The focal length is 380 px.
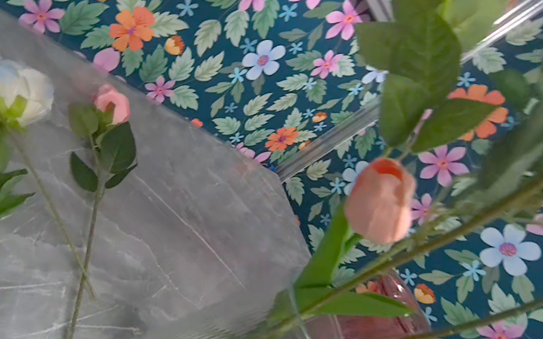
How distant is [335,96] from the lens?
0.91 m

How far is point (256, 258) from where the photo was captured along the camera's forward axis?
2.271 ft

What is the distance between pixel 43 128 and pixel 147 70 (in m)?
0.27

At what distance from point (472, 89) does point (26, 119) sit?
92.8 cm

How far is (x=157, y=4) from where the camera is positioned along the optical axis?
1.819 feet

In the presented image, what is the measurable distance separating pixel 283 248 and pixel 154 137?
365mm

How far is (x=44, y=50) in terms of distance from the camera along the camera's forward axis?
0.47m

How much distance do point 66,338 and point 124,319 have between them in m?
0.07

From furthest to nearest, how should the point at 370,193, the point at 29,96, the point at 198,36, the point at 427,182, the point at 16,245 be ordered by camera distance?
1. the point at 427,182
2. the point at 198,36
3. the point at 29,96
4. the point at 16,245
5. the point at 370,193

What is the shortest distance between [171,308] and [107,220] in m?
0.13

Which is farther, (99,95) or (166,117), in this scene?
(166,117)

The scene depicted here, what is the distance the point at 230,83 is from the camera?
0.74 m

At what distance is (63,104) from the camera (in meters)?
0.45

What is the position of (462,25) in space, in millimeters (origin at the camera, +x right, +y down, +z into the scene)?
(120, -88, 269)

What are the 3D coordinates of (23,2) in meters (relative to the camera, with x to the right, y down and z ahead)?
(-0.348, -0.221, 0.467)

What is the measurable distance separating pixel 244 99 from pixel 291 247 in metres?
0.32

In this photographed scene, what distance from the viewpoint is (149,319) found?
40.9 cm

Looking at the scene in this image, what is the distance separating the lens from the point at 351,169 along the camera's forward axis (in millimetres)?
1010

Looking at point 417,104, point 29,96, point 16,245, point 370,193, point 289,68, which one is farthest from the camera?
point 289,68

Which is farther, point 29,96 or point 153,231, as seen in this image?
point 153,231

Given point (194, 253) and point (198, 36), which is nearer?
point (194, 253)

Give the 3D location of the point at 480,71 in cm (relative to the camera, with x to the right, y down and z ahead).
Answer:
(45.9, -21.2, 95.6)

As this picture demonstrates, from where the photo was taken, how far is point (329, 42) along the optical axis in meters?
0.77
